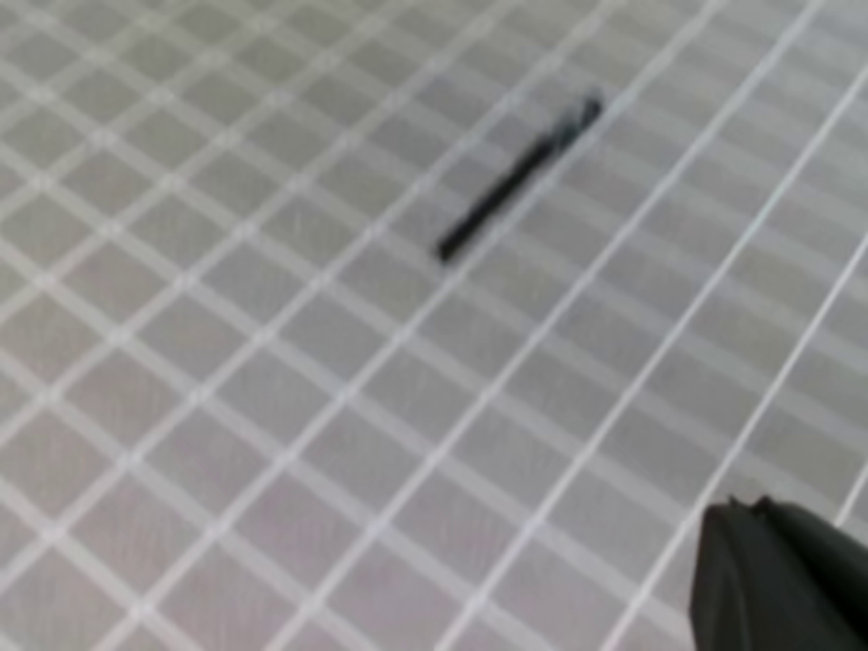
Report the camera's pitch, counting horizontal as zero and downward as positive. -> 59 deg
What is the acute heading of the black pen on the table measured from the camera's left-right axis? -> 50 deg
